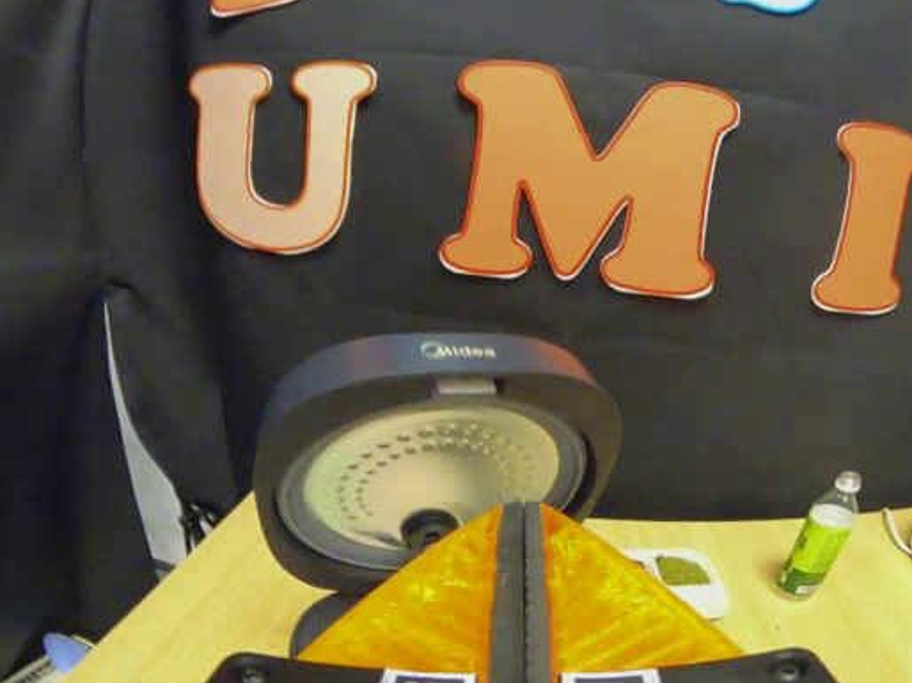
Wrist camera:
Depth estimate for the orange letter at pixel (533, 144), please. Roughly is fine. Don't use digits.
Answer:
seventy-two centimetres
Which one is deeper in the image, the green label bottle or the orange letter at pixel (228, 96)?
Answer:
the orange letter
